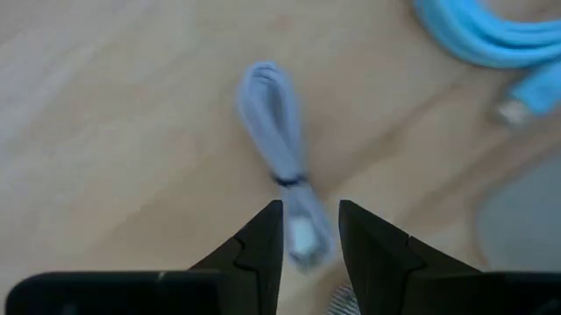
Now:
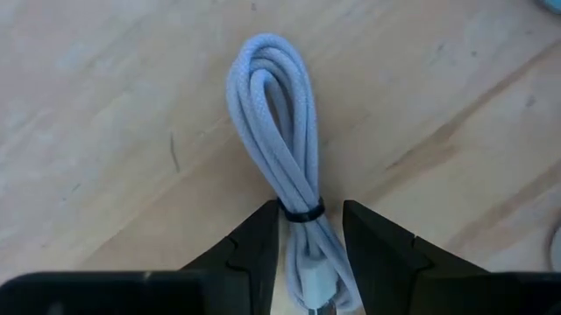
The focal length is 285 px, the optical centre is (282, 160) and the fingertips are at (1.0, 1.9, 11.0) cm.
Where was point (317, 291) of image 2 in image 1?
[304, 241]
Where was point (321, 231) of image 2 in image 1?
[306, 196]
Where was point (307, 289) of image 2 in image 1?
[296, 239]
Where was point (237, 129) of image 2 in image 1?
[243, 124]
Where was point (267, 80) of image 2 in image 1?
[265, 90]
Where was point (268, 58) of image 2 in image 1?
[265, 76]
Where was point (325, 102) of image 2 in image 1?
[302, 113]
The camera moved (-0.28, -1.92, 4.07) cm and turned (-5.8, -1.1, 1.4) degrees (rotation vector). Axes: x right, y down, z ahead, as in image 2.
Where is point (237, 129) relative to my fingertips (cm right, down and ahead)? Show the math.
Match in image 1: (243, 124)
Lens distortion: small
With the camera's turn undone = (243, 124) rotated by (5.8, 1.1, -1.4) degrees = (247, 95)
Disparity in y = 95 - 129 = -34 px
Pixels from centre = 95 - 160 = -65 px
Depth = (focal length * move down - pixels from centre * move ahead) / disparity = (285 * (-1.92) - (-65) * 4.07) / (-34) = (-547.2 - (-264.55)) / (-34) = -282.65 / (-34) = 8.3 cm
Right of the camera = (x - centre x) * depth / focal length = (237 - 282) * 8.3 / 285 = -1.3 cm
Down from the camera = (y - centre y) * depth / focal length = (129 - 160) * 8.3 / 285 = -0.9 cm
From the fingertips = (right, down, depth) - fingertips = (-1.3, -0.9, 8.3) - (1.0, 1.9, 11.0) = (-2.3, -2.8, -2.7) cm
Between the fingers? no
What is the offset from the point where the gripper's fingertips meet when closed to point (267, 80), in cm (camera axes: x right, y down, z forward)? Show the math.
Match in image 1: (265, 90)
Lens distortion: small, but the parallax is too slight for a reliable depth
Depth: about 9.1 cm
Right of the camera = (x - centre x) * depth / focal length = (267 - 282) * 9.1 / 285 = -0.5 cm
Down from the camera = (y - centre y) * depth / focal length = (80 - 160) * 9.1 / 285 = -2.6 cm
From the fingertips = (right, down, depth) - fingertips = (-0.5, -2.6, 9.1) - (1.0, 1.9, 11.0) = (-1.5, -4.5, -1.9) cm
Between the fingers? no
